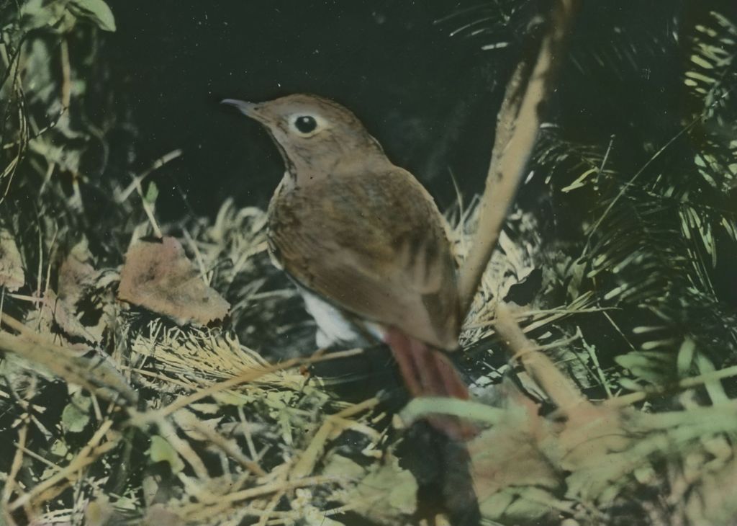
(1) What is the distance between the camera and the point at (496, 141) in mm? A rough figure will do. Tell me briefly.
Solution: Close to 492 mm.
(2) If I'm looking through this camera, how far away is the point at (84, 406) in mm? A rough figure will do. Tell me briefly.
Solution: Approximately 536 mm.
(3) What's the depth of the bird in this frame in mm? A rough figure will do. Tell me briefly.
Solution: 495 mm, roughly.
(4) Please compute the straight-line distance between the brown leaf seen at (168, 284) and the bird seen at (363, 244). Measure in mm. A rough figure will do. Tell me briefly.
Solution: 80 mm or so.
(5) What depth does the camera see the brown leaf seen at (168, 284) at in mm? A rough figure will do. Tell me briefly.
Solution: 515 mm, roughly.
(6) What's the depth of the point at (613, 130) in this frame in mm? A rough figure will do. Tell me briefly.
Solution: Maybe 486 mm.
